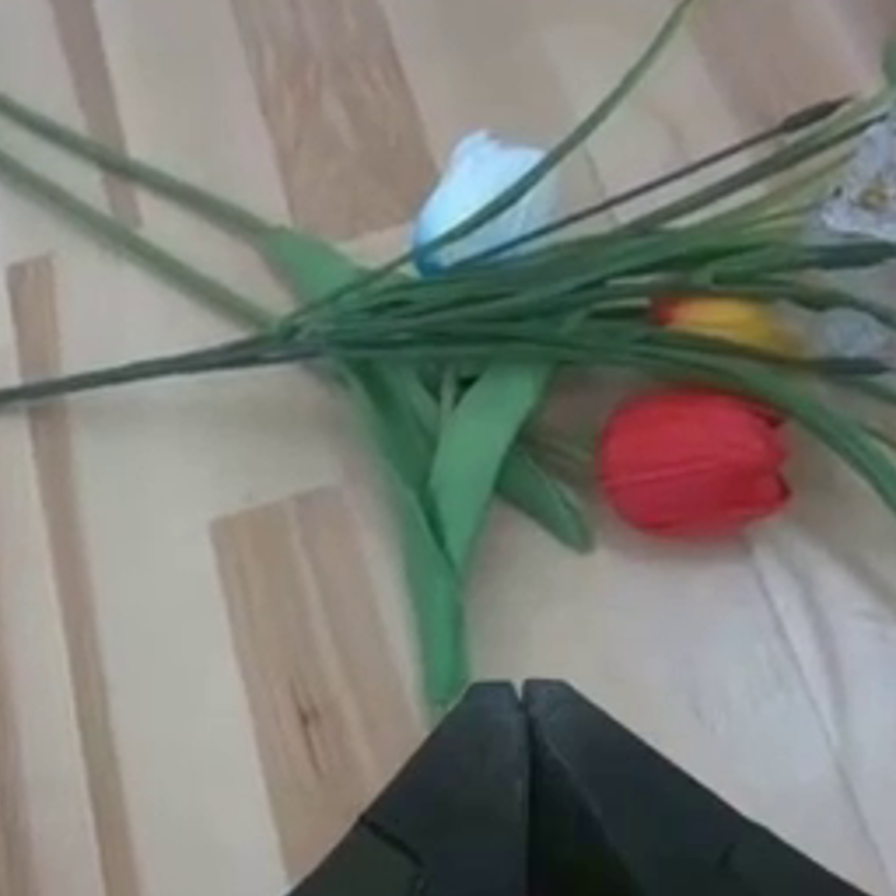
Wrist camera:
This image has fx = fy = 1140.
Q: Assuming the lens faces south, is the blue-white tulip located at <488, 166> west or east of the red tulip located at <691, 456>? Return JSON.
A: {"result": "east"}
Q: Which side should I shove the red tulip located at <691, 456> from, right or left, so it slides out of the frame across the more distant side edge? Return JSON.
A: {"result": "right"}
